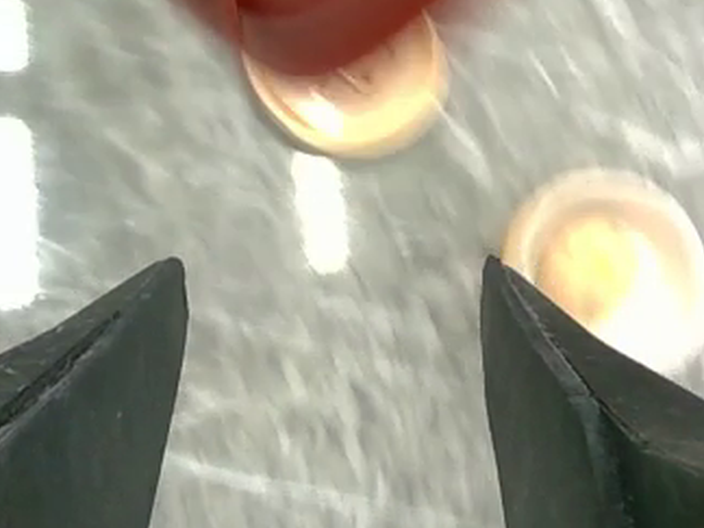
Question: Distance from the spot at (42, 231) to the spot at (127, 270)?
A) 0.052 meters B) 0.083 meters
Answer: A

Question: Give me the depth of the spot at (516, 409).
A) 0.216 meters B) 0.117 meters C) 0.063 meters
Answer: B

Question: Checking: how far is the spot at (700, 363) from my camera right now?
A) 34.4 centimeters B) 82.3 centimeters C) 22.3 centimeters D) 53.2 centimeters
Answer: D

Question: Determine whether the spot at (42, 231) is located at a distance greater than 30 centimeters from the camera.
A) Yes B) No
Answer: A

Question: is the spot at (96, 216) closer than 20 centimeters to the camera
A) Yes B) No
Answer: B

